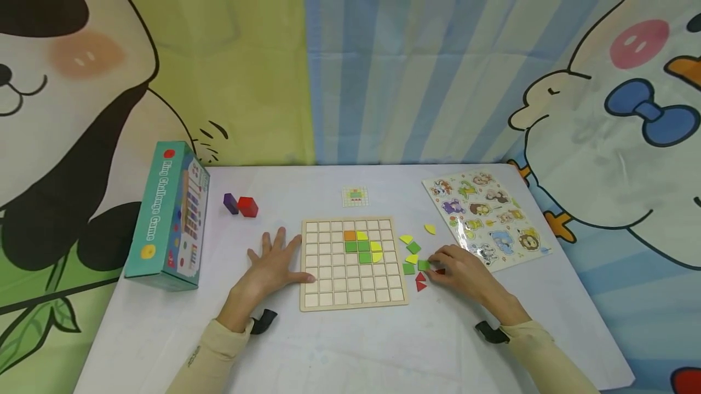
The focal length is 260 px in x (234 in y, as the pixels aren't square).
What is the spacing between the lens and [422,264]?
0.577 m

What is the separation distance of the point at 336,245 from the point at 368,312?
166 mm

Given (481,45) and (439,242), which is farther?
(439,242)

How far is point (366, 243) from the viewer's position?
0.592m

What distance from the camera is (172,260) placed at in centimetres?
42.8

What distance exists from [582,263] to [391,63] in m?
0.668

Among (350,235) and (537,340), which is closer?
(537,340)

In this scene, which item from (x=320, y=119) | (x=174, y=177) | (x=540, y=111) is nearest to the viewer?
(x=174, y=177)

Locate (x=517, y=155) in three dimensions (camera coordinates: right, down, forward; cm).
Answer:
(50.0, -14.3, 78.0)

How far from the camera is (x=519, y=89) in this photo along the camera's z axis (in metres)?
0.578

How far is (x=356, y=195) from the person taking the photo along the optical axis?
0.668 metres

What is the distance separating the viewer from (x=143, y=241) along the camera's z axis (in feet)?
1.354

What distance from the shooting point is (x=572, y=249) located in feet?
2.090

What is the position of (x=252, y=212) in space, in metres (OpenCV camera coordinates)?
(-0.240, 0.040, 0.608)

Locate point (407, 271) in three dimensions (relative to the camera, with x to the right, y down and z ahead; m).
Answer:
(0.120, 0.181, 0.567)

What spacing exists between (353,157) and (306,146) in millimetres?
133

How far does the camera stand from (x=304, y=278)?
520 mm

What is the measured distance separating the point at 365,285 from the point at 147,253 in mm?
391

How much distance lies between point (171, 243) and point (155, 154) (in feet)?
0.713

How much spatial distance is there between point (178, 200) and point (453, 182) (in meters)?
0.655

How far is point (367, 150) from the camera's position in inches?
27.28

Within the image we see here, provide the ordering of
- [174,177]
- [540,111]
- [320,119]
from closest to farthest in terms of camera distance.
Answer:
1. [174,177]
2. [320,119]
3. [540,111]
